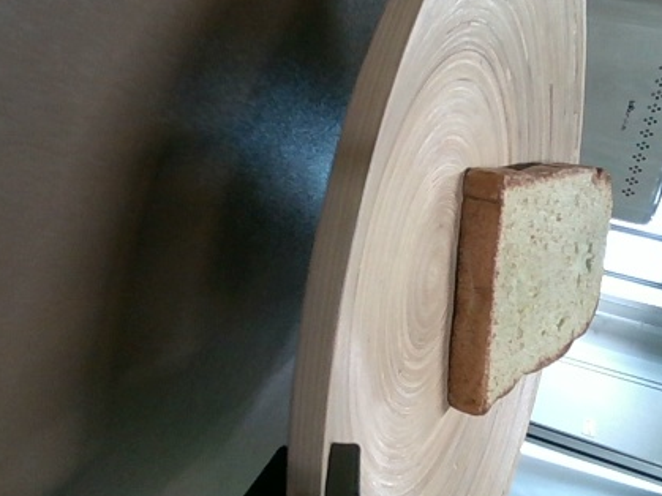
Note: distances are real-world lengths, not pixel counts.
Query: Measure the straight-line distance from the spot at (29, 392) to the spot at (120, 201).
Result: 1.4 inches
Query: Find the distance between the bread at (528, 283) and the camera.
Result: 11.2 inches
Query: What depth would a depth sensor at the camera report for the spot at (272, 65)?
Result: 6.1 inches
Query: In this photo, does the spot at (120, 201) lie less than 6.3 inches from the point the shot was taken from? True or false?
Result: true
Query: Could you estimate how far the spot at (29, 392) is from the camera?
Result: 4.1 inches
